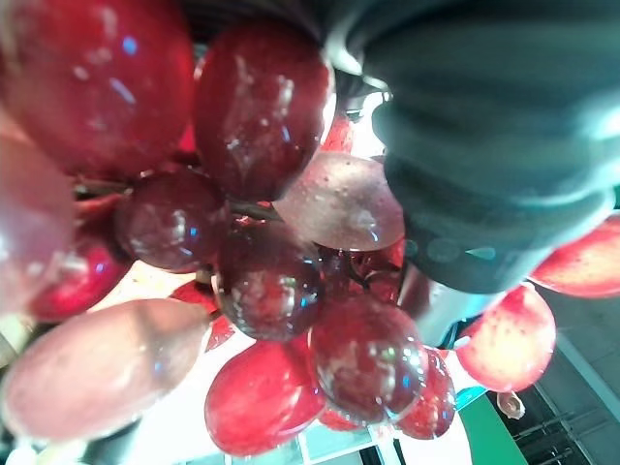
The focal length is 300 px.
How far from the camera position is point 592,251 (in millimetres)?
94

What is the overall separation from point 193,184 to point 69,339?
0.147ft

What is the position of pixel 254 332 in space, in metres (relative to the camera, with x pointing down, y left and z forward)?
(0.021, 0.016, 0.079)

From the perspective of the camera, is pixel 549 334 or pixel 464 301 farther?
pixel 549 334

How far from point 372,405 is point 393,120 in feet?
0.210

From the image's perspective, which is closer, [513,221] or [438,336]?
[513,221]

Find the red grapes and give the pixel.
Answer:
(272,281)

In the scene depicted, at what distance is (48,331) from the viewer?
0.070 metres

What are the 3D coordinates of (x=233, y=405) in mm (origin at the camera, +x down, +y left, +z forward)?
(42, 23, 83)

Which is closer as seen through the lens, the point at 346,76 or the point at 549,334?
the point at 346,76

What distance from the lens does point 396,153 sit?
6.1 centimetres

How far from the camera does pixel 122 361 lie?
72 millimetres

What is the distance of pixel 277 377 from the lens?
85 millimetres

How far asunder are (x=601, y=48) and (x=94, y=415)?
0.113 metres

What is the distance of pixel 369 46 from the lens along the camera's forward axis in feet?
0.173

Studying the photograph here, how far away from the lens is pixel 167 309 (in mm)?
86

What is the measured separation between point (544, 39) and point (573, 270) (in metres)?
0.088

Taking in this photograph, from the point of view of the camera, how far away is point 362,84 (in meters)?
0.085
